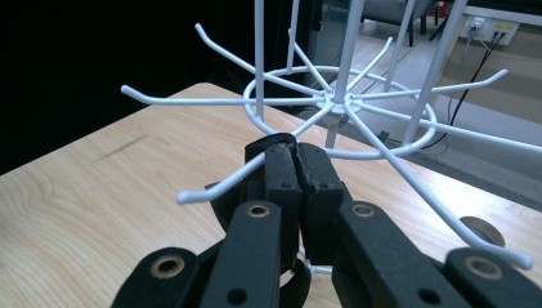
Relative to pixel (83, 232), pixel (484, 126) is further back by 4.6 ft.
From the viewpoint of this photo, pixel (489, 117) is 5.9 ft away.
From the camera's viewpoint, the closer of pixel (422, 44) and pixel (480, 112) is pixel (480, 112).
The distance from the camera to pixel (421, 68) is 7.8 ft.
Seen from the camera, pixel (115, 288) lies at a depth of 0.9 ft.
